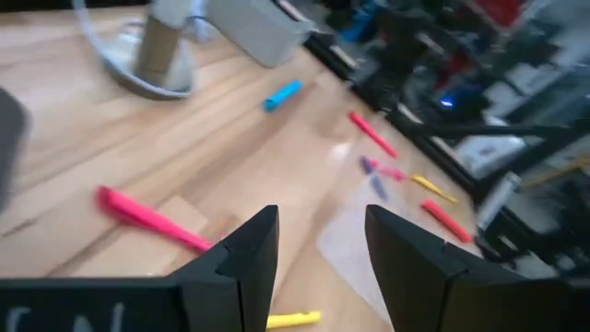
Question: what depth is the point at (53, 49) at
Measure in mm.
Answer: Approx. 303 mm

Question: Report the depth value at the point at (286, 304). Measure in mm.
Answer: Approx. 278 mm

Question: distance from camera to the point at (532, 49), in mm?
Answer: Approx. 3369 mm

Question: Camera distance of the point at (356, 126), in mm?
Answer: Approx. 600 mm

Question: Could you estimate how much farther the point at (523, 31) is from the camera than the point at (506, 174), in mm?
Answer: Approx. 2729 mm

Question: Looking at this photo, what's the depth of the point at (83, 208), in mm?
Answer: Approx. 230 mm

Question: what's the real distance the point at (286, 304) to the point at (53, 49)
Measure in mm.
Answer: Approx. 347 mm

